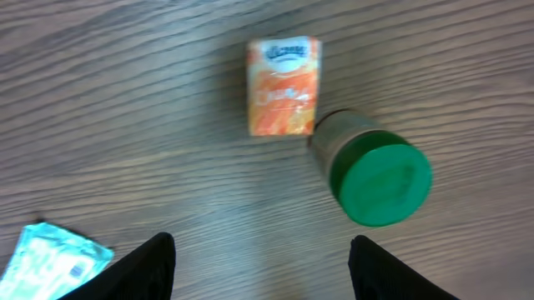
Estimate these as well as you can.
Which is horizontally closer to the image's left edge, the lid or the orange-and-white snack packet @ (284, 59)?
Answer: the orange-and-white snack packet
Seen from the wrist camera, if the arm fetches the lid and brings it back to the gripper's starting point, is the trip out a move to the left?
Answer: no
Suppose the gripper picks items starting from the bottom of the frame and working up. Which of the orange-and-white snack packet @ (284, 59) or the lid does it pick first?
Answer: the lid
Turn the image upside down: which of the orange-and-white snack packet @ (284, 59) or the lid would now appear lower?
Answer: the orange-and-white snack packet
